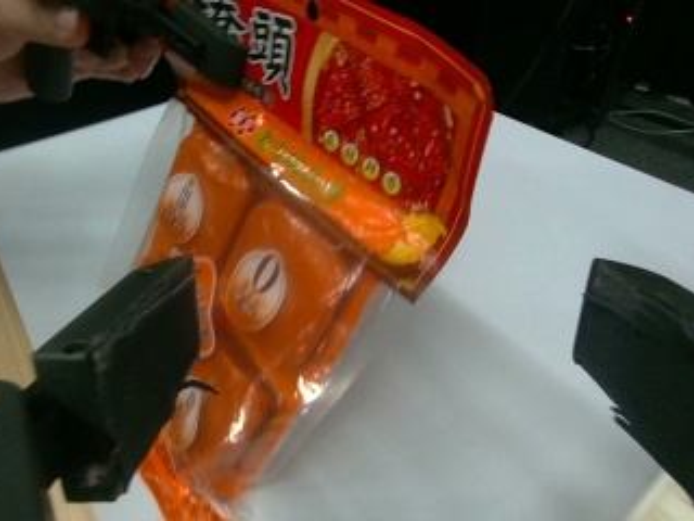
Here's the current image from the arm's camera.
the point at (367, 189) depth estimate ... 18.6 cm.
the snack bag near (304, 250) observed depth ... 19.8 cm.
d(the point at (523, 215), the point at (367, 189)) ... 25.4 cm.
